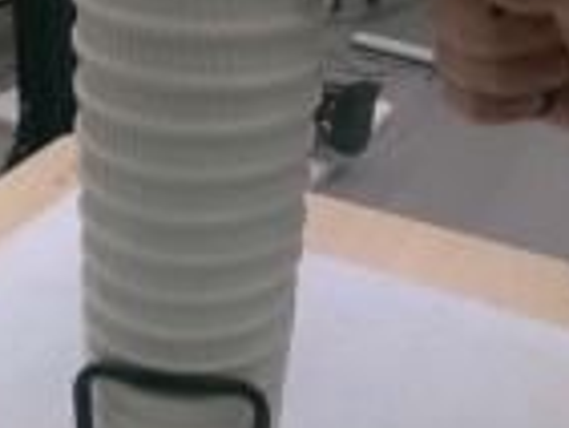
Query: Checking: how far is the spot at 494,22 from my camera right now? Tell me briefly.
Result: About 30.9 centimetres from the camera.
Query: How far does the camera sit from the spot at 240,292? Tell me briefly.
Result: Depth: 28.7 centimetres.
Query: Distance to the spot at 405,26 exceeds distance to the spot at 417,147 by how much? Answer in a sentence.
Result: The spot at 405,26 is farther by 82.1 centimetres.
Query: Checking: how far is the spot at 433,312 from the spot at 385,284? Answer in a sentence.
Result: It's about 4.0 centimetres.
